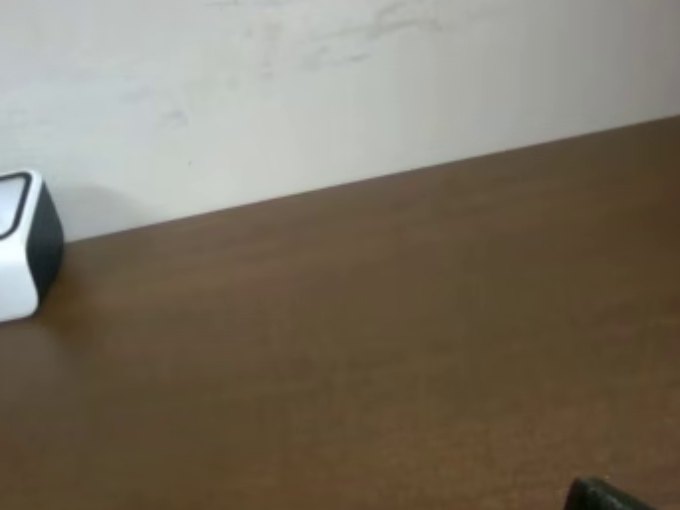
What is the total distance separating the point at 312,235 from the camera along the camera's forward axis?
1.783 ft

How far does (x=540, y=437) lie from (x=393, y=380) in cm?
8.3

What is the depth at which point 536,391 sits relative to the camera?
1.141 ft

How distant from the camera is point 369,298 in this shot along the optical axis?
17.63 inches

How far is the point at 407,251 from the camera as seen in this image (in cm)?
49.4

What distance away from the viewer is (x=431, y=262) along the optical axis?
0.475 m

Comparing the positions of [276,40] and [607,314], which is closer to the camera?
[607,314]

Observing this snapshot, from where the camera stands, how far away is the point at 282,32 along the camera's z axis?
556 mm

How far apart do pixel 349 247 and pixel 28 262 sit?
25.7cm

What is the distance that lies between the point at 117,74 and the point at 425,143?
0.287 meters

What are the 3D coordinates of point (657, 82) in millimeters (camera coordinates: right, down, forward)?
(278, -153, 618)

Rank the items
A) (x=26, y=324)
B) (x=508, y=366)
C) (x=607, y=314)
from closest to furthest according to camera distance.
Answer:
(x=508, y=366)
(x=607, y=314)
(x=26, y=324)

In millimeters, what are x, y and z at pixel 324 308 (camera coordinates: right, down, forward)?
(-12, 37, 444)

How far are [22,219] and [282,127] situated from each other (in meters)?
0.243

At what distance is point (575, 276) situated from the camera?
433mm

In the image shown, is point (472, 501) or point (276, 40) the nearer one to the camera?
point (472, 501)

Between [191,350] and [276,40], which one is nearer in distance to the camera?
[191,350]

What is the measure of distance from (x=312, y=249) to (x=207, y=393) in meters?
0.176

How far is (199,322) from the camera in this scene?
1.485 feet

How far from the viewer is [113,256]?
0.573 meters

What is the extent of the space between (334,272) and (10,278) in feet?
0.843

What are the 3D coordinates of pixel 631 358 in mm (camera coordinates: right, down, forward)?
(151, 55, 361)

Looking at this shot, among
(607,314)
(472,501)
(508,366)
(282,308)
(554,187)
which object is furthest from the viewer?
(554,187)
